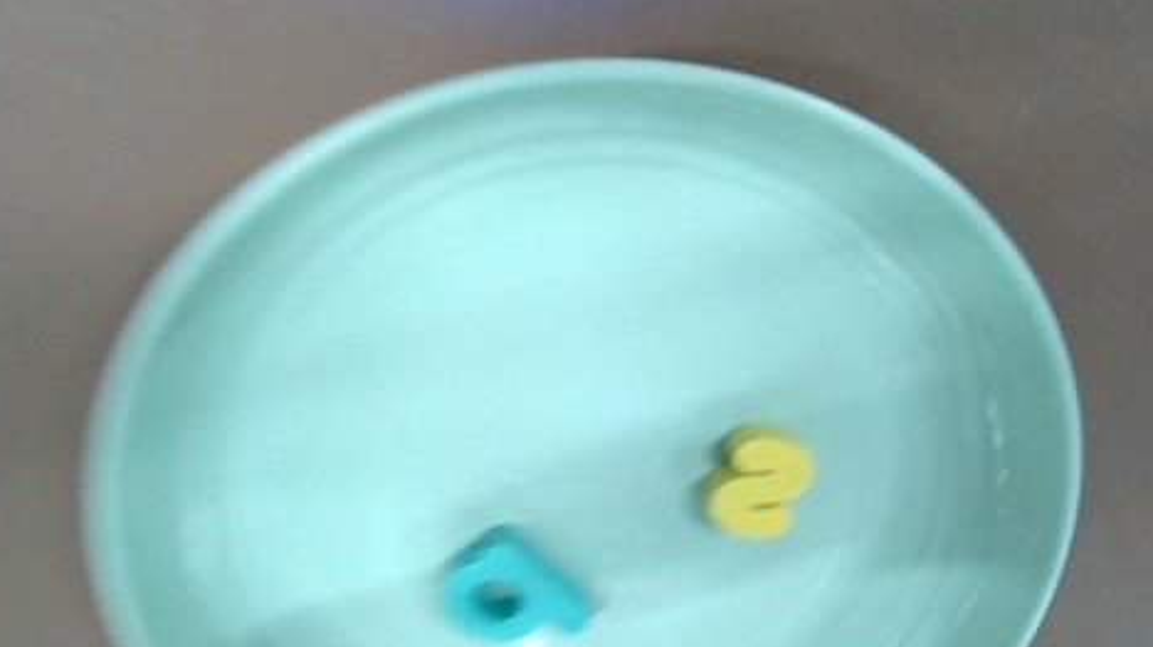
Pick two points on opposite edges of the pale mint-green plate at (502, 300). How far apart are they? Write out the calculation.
Actual size ≈ 18.9 cm
Edges: (90, 442), (1077, 447)
Apparent size = √((1077 − 90)² + (447 − 442)²) = 987 px
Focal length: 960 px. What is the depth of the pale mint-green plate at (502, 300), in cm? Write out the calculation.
Distance from the camera = focal length × actual size / apparent size = 960 × 18.9 / 987 = 18.4 cm
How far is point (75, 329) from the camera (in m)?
0.19
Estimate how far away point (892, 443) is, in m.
0.22
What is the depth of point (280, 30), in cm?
16.8
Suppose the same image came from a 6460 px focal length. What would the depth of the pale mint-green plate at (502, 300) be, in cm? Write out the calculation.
Distance from the camera = focal length × actual size / apparent size = 6460 × 18.9 / 987 = 123.7 cm
